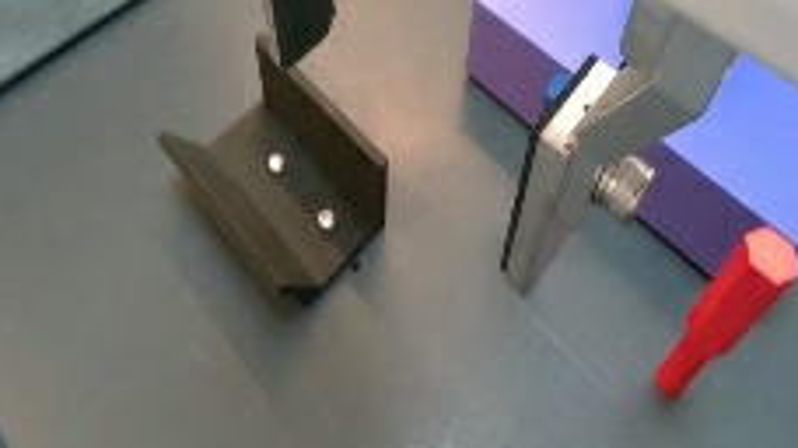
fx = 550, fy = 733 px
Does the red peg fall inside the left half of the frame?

No.

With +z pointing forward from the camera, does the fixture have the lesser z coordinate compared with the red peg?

No.

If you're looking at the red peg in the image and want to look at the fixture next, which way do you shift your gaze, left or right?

Left.

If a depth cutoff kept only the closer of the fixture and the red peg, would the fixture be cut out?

Yes.

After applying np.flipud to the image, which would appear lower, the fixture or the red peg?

The fixture.

